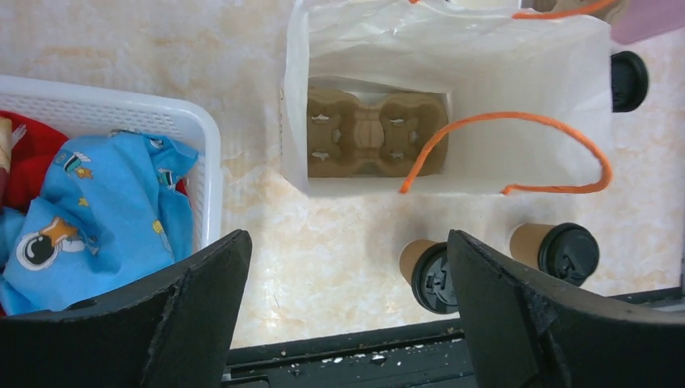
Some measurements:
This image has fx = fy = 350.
Would the gripper still be short of the pulp carrier near (x=376, y=133) after advancing 17 cm in the direction it points?
=> yes
Determine the left-right offset of the pulp carrier near (x=376, y=133) from the fingertips. Roughly is fine.
=> 3 cm to the right
